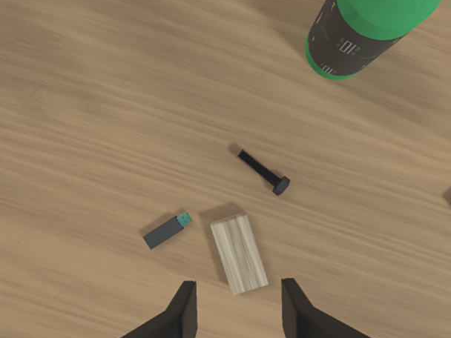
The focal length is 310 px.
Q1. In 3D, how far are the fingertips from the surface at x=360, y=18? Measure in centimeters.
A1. The separation between the fingertips and the surface at x=360, y=18 measures 19.8 cm.

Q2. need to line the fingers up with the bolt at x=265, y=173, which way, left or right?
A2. Horizontally, the bolt at x=265, y=173 is offset from the gripper to the right.

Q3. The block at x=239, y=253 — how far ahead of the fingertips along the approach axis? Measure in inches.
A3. The approach depth from the fingertips to the block at x=239, y=253 is about 6.7 in.

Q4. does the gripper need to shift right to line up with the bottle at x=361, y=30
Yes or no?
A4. Yes.

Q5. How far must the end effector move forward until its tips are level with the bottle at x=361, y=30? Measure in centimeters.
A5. The remaining forward travel before the fingers are even with the bottle at x=361, y=30 is 8.3 cm.

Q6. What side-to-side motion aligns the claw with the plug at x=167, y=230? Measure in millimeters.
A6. The TCP must translate sideways to align with the plug at x=167, y=230, by 73 mm to the left.

